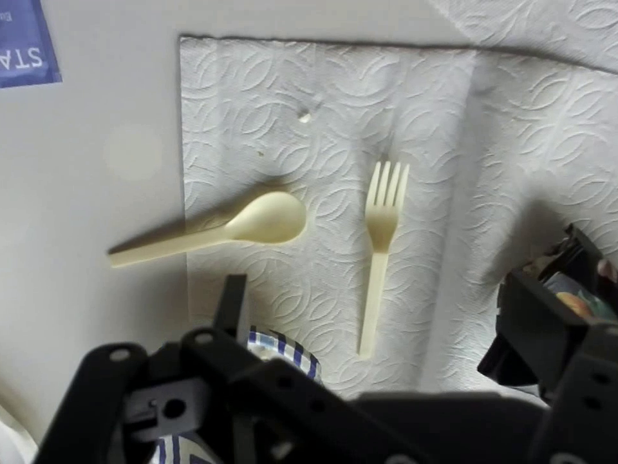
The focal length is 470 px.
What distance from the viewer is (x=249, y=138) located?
30.3 centimetres

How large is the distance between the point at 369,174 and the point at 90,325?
0.23 metres

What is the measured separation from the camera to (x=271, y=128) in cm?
30.1

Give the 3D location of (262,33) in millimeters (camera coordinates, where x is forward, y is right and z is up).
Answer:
(284, -28, 120)

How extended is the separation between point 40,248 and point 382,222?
0.24 meters

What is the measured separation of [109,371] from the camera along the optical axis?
0.10 metres

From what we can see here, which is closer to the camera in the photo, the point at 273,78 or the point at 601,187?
the point at 273,78

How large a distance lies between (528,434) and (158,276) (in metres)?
0.29

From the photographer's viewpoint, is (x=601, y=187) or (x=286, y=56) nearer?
(x=286, y=56)

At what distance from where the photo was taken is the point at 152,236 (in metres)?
0.33

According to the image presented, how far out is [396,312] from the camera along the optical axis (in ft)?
1.14

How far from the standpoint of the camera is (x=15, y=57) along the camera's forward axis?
0.931ft

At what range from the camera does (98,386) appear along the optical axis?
9.5cm

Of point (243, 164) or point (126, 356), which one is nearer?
point (126, 356)

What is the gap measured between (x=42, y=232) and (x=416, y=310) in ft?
0.89

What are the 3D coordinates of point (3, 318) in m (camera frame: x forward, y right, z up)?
(0.347, -0.231, -0.065)

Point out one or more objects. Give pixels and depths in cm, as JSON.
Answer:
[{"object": "napkin", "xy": [324, 284], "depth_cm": 33.5}]

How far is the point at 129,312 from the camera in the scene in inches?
13.58
